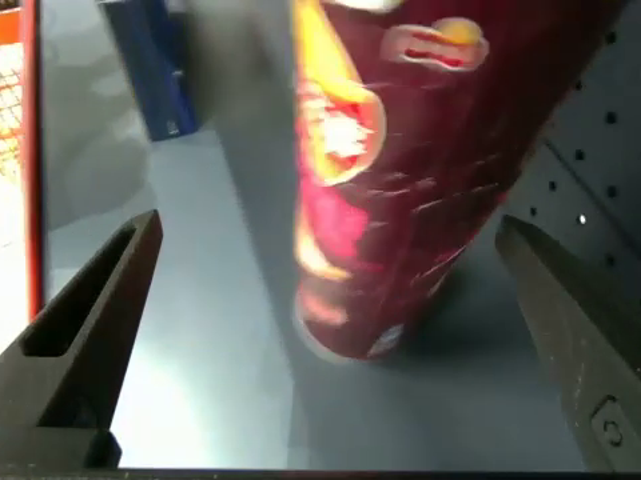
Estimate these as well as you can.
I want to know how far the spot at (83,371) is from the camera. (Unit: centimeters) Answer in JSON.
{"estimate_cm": 7.6}
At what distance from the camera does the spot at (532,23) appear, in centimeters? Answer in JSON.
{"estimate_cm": 7.3}
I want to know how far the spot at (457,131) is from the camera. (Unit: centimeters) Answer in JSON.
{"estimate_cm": 9.4}
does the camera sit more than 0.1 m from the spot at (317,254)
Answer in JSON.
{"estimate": true}
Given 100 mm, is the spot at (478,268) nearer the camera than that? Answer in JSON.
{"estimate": false}
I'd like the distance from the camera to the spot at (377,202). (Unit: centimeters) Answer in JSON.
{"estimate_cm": 11.8}
